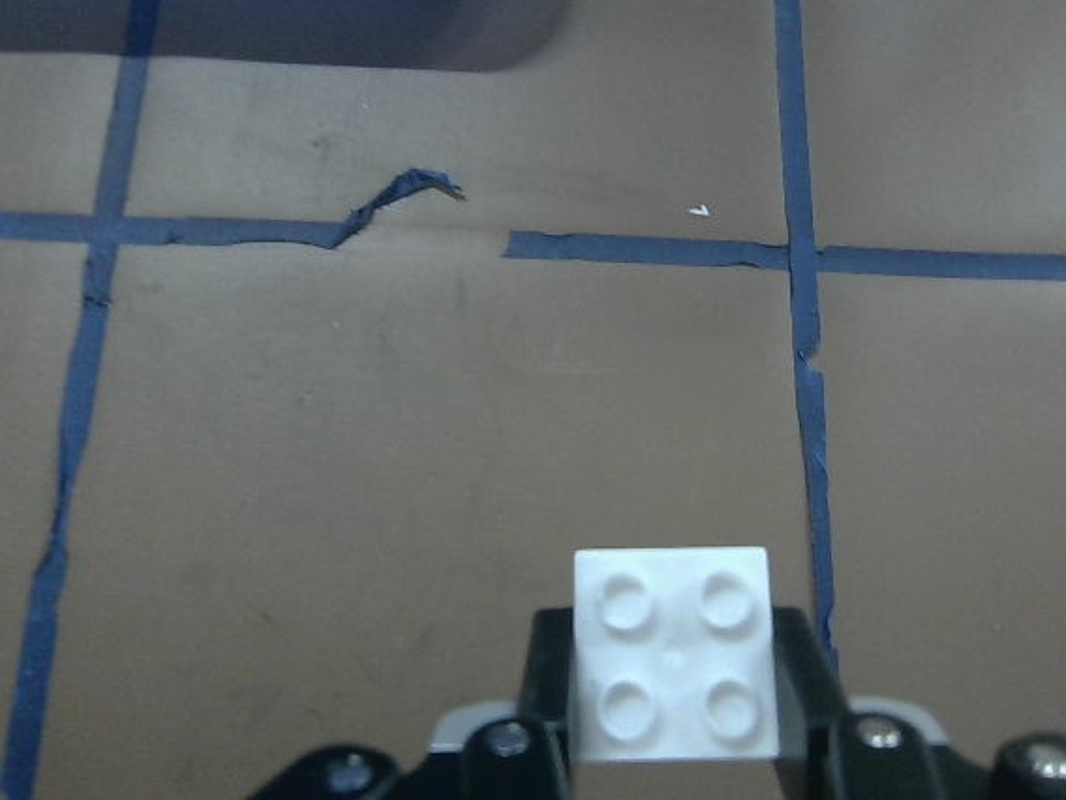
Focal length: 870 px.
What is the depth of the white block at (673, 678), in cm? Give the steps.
Actual span ≈ 3.1 cm
Endpoints: (671, 549), (675, 757)
Apparent span = √((675 - 671)² + (757 - 549)²) = 208 px
Depth = focal length · actual span / apparent span = 870 · 3.1 / 208 = 13.0 cm
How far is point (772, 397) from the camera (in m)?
0.294
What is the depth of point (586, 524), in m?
0.279
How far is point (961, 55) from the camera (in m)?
0.336
